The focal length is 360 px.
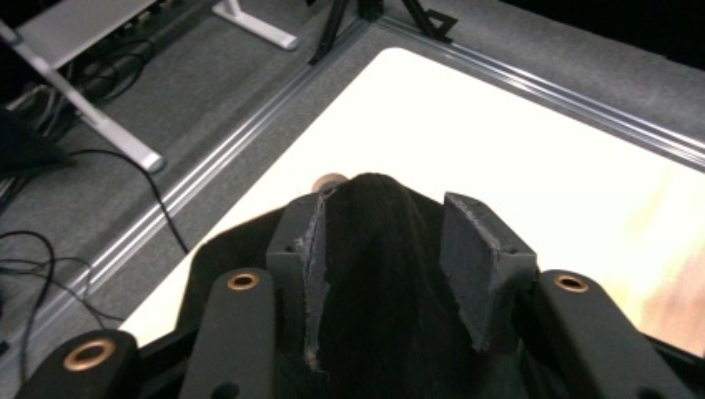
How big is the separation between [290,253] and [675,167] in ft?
1.640

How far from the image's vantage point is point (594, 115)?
4.154ft

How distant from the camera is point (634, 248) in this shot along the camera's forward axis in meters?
0.367

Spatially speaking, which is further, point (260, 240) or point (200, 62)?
point (200, 62)

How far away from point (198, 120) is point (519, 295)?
1.497m

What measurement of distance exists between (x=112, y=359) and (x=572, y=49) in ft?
5.704

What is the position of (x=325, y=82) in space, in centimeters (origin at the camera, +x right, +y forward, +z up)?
(-11.1, 144.5, 47.1)

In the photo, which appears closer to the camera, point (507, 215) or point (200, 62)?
point (507, 215)

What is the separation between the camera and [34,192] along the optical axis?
130.1 cm

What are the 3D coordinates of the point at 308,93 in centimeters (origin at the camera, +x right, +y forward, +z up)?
(-17.4, 142.1, 41.7)

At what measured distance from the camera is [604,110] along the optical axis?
1.267m

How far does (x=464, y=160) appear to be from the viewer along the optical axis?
17.24 inches

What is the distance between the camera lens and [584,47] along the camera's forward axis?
1.403m

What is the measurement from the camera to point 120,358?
0.053 m

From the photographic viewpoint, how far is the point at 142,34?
5.476ft

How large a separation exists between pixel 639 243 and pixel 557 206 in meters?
0.083

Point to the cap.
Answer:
[378,275]

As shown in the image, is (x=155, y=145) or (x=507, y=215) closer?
(x=507, y=215)
